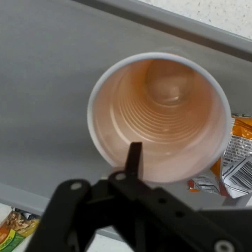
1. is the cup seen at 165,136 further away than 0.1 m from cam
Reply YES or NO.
YES
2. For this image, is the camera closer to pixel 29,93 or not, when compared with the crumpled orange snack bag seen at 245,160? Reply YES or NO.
NO
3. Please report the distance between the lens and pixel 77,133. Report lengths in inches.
roughly 12.8 in
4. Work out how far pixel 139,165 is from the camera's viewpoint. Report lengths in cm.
roughly 13.1 cm
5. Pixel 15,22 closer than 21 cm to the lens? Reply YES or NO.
NO
